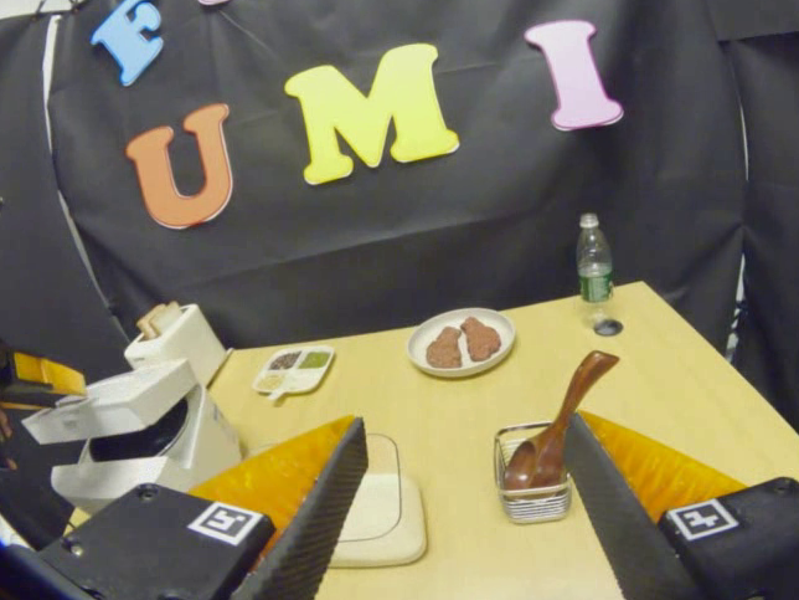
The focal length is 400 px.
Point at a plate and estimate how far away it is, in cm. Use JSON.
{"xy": [426, 332], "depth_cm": 78.1}
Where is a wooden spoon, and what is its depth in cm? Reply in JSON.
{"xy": [536, 466], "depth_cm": 34.6}
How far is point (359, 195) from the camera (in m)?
0.86
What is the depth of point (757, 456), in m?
0.32
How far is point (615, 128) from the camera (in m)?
0.82
